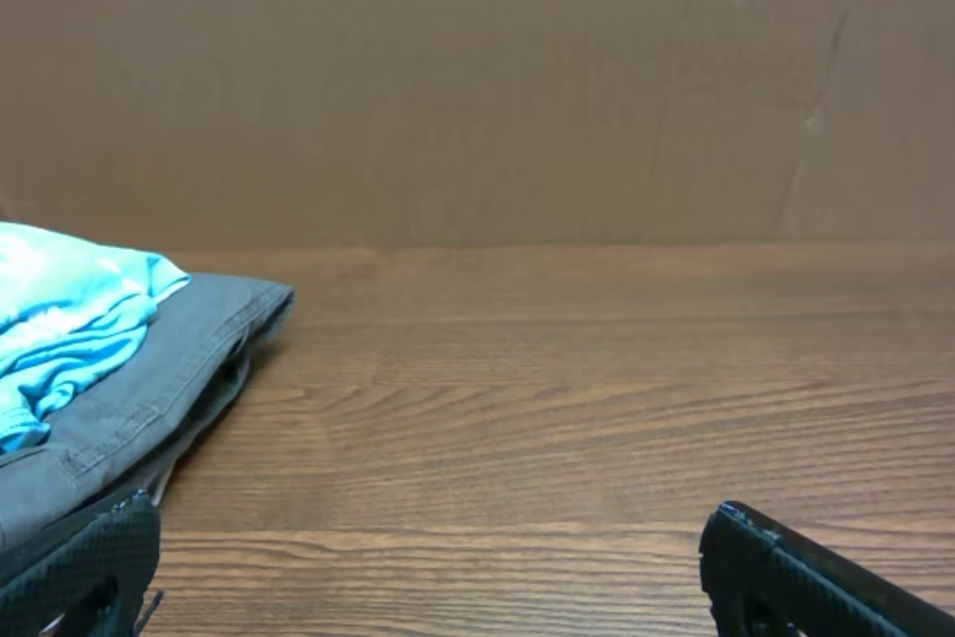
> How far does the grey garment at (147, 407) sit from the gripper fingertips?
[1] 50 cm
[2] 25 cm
[2] 25 cm
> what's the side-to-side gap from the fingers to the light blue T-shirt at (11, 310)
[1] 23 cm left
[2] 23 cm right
[1] 23 cm left
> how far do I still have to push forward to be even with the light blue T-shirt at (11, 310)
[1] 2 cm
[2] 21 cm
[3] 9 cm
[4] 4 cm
[2] 21 cm
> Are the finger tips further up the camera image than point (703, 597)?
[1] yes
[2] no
[1] yes
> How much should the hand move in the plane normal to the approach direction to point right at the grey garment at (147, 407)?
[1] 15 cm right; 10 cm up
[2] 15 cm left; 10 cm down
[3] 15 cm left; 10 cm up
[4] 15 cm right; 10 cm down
[2] 15 cm left; 10 cm down
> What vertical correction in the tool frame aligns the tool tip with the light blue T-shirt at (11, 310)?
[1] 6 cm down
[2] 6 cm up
[1] 6 cm down
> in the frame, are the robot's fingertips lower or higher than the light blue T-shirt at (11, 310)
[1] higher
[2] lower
[2] lower
